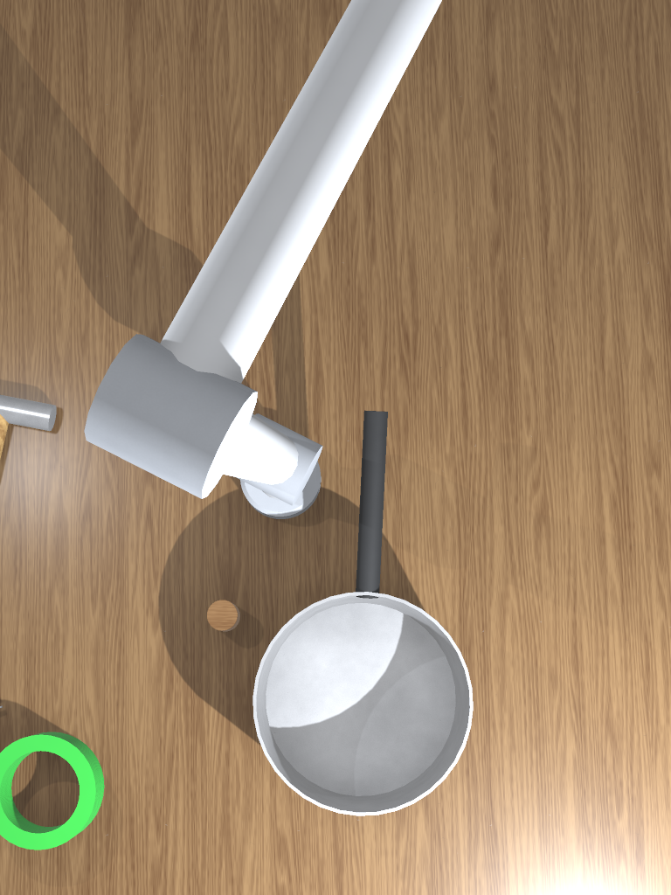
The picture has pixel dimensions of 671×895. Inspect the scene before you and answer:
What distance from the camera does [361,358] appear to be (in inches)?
54.76

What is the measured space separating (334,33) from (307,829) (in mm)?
824

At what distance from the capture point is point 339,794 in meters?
1.312

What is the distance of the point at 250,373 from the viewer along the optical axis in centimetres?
138.9

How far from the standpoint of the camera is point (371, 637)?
1.344m

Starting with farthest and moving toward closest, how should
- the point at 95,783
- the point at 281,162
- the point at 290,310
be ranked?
the point at 290,310
the point at 95,783
the point at 281,162

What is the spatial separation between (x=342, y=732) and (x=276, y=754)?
0.084m

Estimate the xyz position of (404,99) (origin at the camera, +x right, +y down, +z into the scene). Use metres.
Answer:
(0.074, -0.369, 1.433)

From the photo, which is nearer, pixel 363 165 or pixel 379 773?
pixel 379 773

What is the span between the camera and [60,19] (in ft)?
4.748

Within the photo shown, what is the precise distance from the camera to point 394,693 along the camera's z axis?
133.6 centimetres

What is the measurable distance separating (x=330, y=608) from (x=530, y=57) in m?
0.622

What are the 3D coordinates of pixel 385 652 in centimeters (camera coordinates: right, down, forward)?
(5.0, 20.3, 134.2)

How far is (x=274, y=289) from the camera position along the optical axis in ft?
2.298

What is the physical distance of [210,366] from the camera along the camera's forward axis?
2.211 feet

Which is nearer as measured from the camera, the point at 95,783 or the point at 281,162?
the point at 281,162

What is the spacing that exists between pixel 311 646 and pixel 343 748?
0.343 feet
